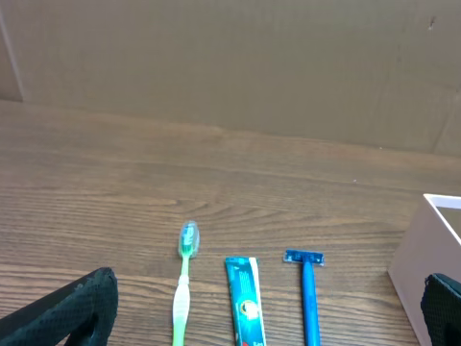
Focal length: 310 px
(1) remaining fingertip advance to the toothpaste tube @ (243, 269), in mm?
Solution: about 159 mm
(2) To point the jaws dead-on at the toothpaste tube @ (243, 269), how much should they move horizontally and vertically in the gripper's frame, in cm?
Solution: left 2.8 cm, down 14.3 cm
